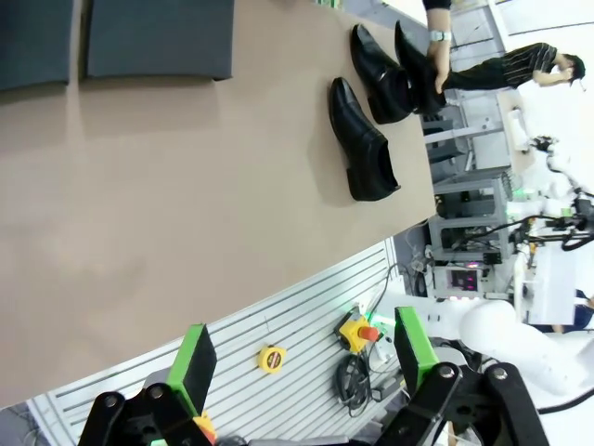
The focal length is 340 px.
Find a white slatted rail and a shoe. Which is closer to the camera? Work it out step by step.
White slatted rail: at (291, 404), depth ≈ 77.0 cm
Shoe: at (372, 181), depth ≈ 66.4 cm
Comparison: 66.4 < 77.0
Closer: shoe
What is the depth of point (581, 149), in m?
2.54
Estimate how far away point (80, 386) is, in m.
0.46
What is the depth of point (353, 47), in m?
0.75
